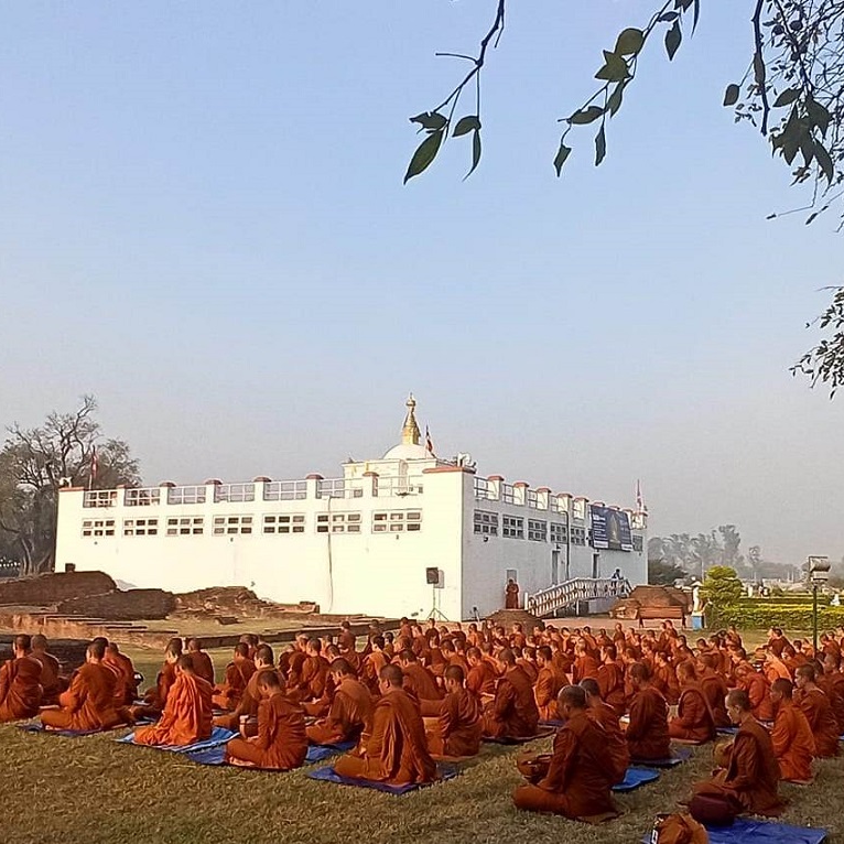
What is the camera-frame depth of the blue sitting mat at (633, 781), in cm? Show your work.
Edge pixels: (612, 789), (658, 769)
True span parallel to the image plane ≈ 38.9 cm
Apparent span = √((658 - 612)² + (789 - 769)²) = 50 px
Focal length ≈ 1040 px
Distance from the camera = focal length · true span / apparent span = 1040 · 38.9 / 50 = 809.1 cm
